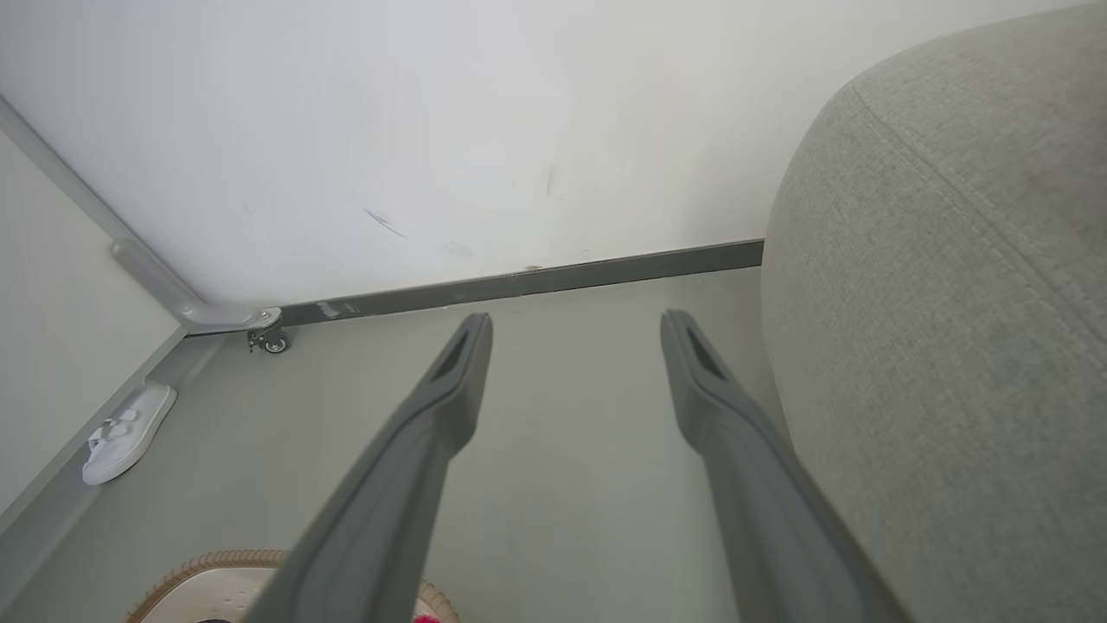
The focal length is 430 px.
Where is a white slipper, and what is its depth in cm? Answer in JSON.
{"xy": [127, 433], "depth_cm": 64.2}
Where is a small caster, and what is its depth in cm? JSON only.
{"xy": [272, 340], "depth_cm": 73.1}
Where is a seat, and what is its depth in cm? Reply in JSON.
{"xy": [950, 304], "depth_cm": 14.6}
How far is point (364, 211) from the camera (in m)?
0.604
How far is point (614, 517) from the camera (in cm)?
41.3
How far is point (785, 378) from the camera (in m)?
0.295
